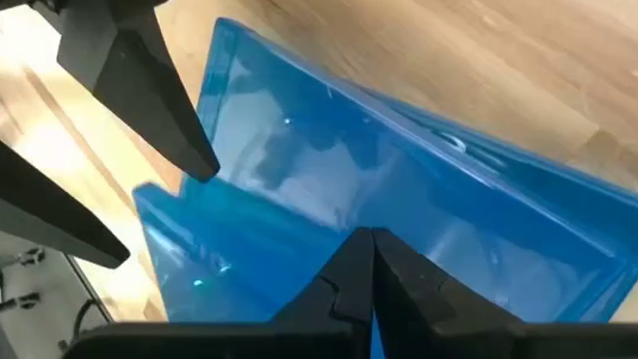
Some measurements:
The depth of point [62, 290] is 269.1 cm.
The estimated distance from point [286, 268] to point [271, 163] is 5.4 cm.
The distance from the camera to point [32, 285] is 292.3 cm.
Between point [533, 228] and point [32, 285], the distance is 362.5 cm.
